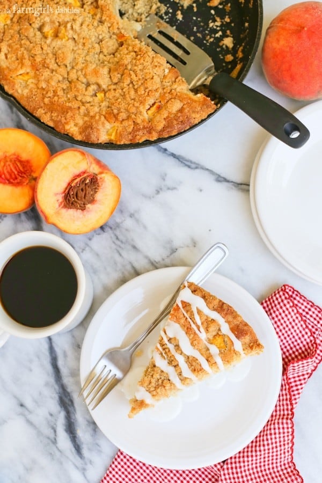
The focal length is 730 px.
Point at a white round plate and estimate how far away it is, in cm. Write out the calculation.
Position in the image: (212, 407)
Edge pixels: (117, 289), (236, 452)
Span in pixels = sqrt((236 - 117)^2 + (452 - 289)^2) = 202 px
Physical span: about 19.0 cm
Distance from the camera = focal length * physical span / span in pixels = 730 * 19.0 / 202 = 68.7 cm
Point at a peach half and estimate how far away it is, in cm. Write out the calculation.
Position in the image: (77, 192)
Edge pixels: (40, 174), (113, 210)
Span in pixels = sqrt((113 - 40)^2 + (210 - 174)^2) = 81 px
Physical span: about 7.3 cm
Distance from the camera = focal length * physical span / span in pixels = 730 * 7.3 / 81 = 65.8 cm
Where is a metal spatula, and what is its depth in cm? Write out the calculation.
Position in the image: (221, 82)
Edge pixels: (143, 27), (305, 141)
Span in pixels = sqrt((305 - 143)^2 + (141 - 27)^2) = 198 px
Physical span: about 17.3 cm
Distance from the camera = focal length * physical span / span in pixels = 730 * 17.3 / 198 = 63.8 cm
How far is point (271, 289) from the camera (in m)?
0.709
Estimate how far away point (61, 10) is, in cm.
64.8
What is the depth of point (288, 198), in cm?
70.3
